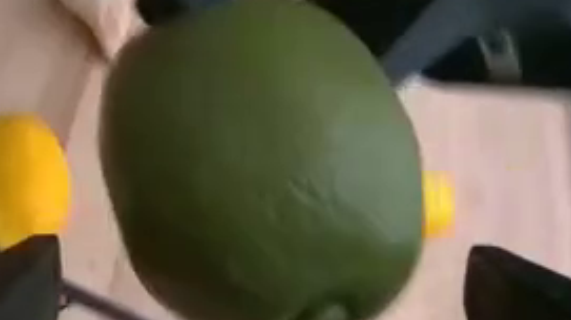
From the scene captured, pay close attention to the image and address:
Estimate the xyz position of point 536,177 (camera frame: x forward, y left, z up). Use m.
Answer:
(0.682, -0.236, -0.017)

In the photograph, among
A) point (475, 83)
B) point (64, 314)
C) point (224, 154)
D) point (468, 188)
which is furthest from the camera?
point (468, 188)

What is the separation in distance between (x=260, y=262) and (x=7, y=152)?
0.229 metres

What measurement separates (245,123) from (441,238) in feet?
1.572

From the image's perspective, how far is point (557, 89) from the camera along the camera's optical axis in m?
0.195

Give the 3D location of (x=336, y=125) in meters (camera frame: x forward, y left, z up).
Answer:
(0.087, -0.006, 0.004)

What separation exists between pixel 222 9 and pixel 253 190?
2.8cm

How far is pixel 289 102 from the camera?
0.086m

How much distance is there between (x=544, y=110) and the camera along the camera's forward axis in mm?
751

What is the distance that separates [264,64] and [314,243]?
24mm

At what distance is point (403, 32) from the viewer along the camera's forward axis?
13.8 cm

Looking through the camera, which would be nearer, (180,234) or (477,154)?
(180,234)

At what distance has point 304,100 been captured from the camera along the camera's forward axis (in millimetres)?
87

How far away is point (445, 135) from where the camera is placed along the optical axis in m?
0.605

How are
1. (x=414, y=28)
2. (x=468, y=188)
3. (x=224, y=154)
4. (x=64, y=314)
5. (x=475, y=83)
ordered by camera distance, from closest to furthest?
(x=224, y=154)
(x=414, y=28)
(x=475, y=83)
(x=64, y=314)
(x=468, y=188)

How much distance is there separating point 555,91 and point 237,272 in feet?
0.459

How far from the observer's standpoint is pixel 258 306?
0.089 metres

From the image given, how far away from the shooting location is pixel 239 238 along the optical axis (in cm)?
8.5

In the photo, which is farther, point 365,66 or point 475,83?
point 475,83

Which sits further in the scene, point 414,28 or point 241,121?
point 414,28

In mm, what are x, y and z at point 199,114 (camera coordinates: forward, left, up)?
(86, 11, 6)

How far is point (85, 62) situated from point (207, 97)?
317 mm

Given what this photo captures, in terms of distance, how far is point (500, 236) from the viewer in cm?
60.1
